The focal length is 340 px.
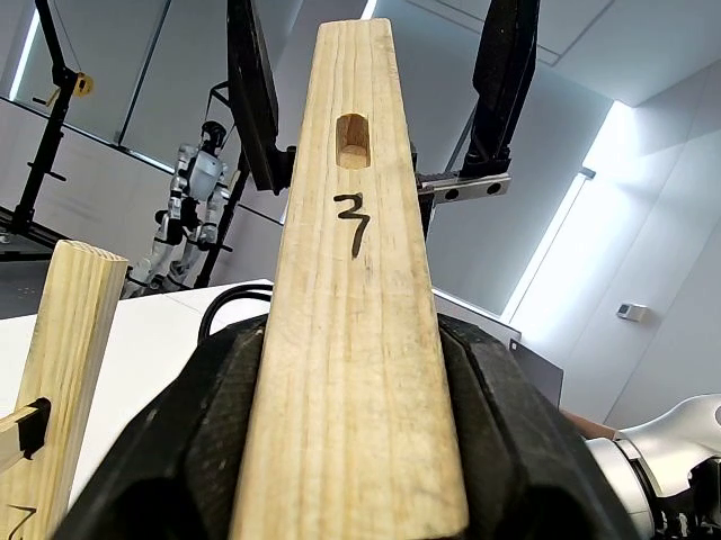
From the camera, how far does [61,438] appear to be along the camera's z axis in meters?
0.208

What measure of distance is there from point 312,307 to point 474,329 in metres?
0.038

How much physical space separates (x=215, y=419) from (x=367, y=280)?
4.5cm

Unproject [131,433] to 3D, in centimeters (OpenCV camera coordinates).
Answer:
(-3.6, 2.2, 5.5)

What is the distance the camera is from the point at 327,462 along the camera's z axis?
6.3 centimetres

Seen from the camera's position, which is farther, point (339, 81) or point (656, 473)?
point (656, 473)

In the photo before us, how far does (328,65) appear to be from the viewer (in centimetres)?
14.2

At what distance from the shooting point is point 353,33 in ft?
0.503

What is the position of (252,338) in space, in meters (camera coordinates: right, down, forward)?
(-0.024, 0.010, 0.076)

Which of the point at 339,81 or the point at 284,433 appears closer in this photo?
the point at 284,433

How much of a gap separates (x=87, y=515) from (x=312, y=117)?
12.4 cm

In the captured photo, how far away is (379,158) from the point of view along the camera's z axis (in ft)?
0.364

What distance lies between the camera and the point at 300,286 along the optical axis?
0.280 ft

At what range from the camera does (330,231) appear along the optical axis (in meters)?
0.095

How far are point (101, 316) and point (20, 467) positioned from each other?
0.331ft

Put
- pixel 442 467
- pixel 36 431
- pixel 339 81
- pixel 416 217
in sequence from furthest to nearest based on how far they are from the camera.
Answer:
pixel 36 431
pixel 339 81
pixel 416 217
pixel 442 467

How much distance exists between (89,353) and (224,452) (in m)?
0.208

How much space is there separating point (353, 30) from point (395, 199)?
0.350 ft

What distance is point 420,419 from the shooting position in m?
0.066

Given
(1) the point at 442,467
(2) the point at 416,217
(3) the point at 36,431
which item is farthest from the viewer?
(3) the point at 36,431

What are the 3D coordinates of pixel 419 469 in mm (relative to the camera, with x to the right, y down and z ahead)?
(11, 31, 61)

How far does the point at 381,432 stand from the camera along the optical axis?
0.064m

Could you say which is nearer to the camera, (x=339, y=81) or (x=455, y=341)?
(x=455, y=341)
